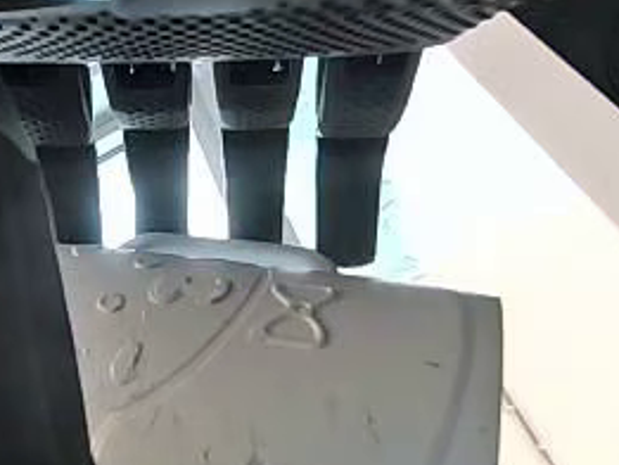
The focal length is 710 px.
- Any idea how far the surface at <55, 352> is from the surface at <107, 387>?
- I'd say 3.6 centimeters.
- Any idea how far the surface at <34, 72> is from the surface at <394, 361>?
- I'd say 7.1 centimeters.
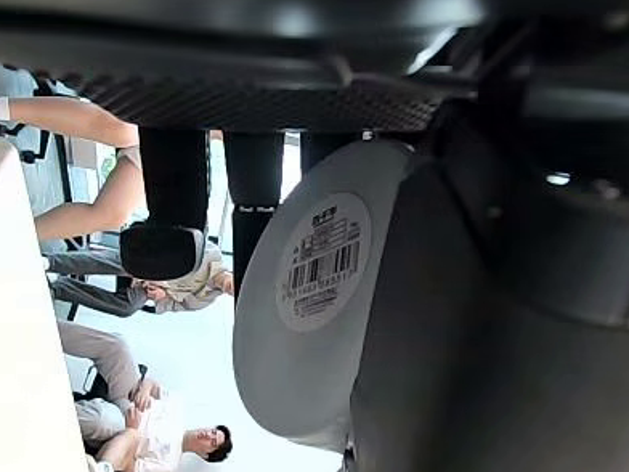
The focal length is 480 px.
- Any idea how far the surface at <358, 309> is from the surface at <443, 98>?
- I'd say 3.6 centimeters.
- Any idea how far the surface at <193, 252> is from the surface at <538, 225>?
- I'd say 11.6 centimeters.
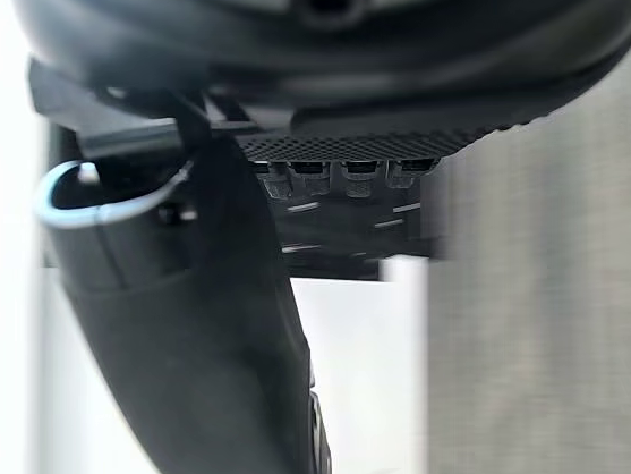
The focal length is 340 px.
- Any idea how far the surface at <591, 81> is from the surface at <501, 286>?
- I'd say 71.3 centimeters.
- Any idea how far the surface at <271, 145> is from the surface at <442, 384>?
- I'd say 83.8 centimeters.
